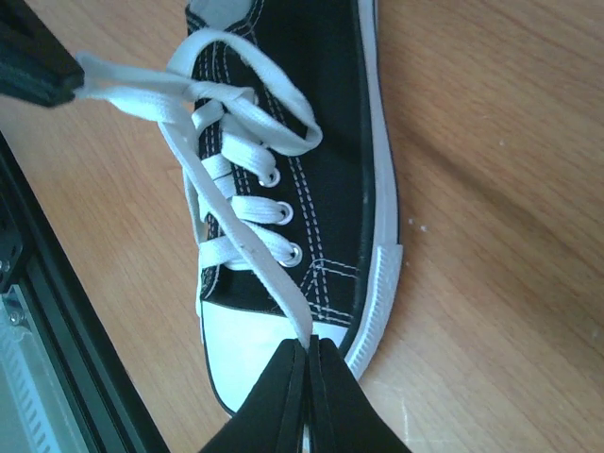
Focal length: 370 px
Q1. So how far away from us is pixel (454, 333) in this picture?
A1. 15.0cm.

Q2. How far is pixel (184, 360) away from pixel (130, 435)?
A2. They're about 8.0cm apart.

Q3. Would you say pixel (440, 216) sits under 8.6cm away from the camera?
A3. No

